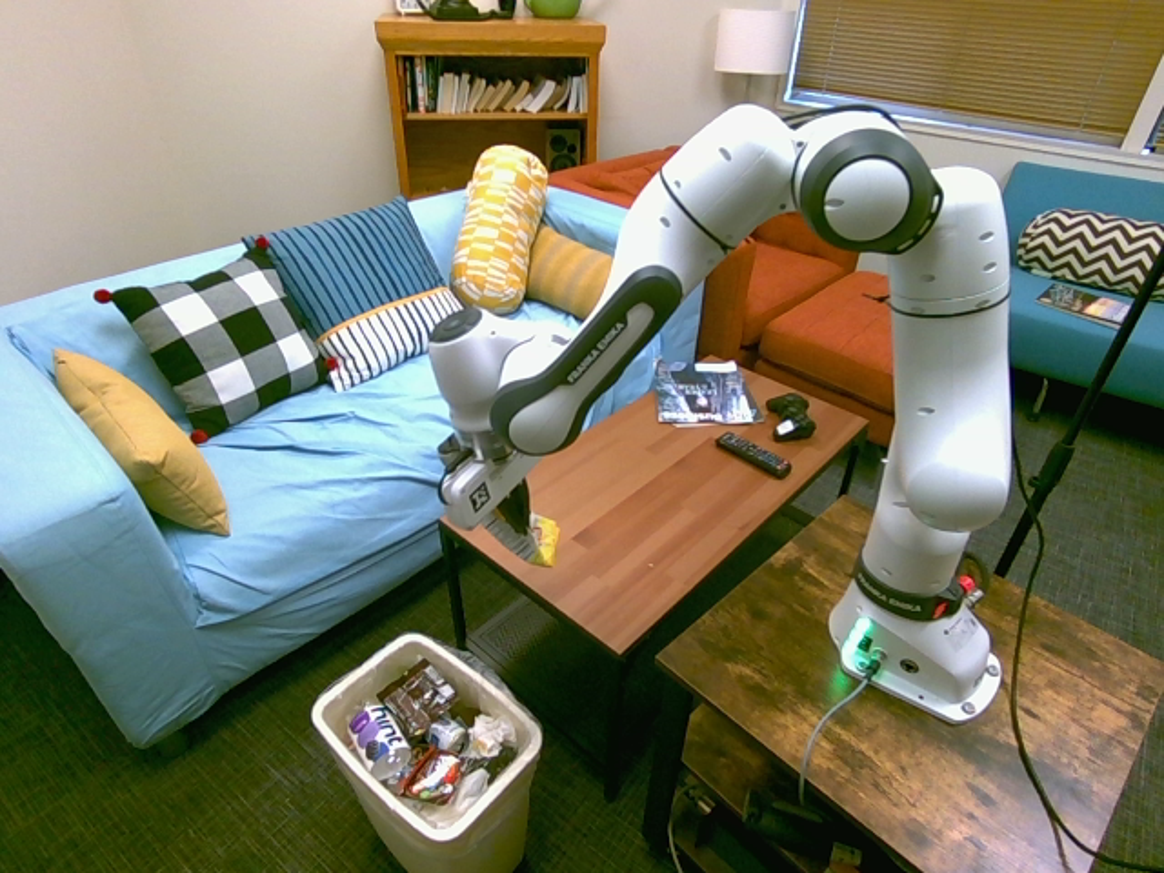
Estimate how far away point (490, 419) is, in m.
0.866
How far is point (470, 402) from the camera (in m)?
0.843
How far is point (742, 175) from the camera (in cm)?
66.7
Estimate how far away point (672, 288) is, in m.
0.706
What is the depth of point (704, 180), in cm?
67.5
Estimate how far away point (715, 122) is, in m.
0.679
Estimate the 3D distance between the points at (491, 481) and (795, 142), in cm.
52.4
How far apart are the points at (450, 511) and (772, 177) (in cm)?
53.5
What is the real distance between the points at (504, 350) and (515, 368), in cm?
4.9
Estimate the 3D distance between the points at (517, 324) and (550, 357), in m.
0.071
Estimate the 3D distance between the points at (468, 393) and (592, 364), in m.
0.176
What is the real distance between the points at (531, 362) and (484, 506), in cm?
23.2
